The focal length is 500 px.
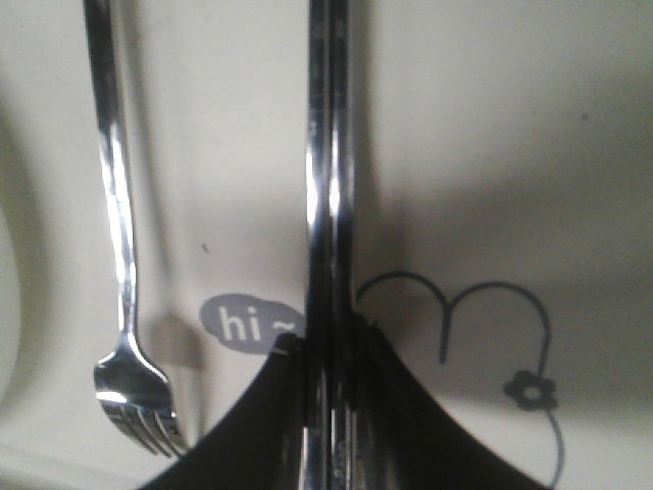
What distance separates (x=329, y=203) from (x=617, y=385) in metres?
0.078

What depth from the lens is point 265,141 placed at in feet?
0.391

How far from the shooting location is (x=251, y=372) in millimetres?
142

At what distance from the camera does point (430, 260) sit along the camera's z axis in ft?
0.389

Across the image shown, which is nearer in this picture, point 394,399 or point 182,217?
point 394,399

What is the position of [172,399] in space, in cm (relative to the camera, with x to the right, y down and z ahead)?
(-4.0, 4.4, 13.4)

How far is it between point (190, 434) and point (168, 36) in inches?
4.50

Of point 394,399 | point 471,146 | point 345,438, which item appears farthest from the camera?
point 345,438

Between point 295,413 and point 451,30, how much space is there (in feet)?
0.264

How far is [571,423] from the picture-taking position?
0.121m

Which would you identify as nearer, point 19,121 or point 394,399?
point 394,399

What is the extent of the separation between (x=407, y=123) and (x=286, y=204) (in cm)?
3.5

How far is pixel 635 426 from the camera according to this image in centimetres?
11.7

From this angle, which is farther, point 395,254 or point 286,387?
point 395,254

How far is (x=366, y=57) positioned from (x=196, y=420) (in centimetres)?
11.5

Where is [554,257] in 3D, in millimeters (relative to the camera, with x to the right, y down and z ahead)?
(51, 5, 111)

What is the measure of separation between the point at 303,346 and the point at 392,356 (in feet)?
0.066

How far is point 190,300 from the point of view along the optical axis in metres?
0.140

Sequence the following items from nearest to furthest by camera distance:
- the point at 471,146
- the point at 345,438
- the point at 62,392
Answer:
the point at 471,146
the point at 345,438
the point at 62,392

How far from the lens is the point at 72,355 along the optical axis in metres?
0.157

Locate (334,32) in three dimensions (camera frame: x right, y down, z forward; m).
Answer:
(0.002, -0.041, 0.104)

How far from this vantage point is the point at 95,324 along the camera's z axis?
0.151 m

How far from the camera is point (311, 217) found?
0.116m
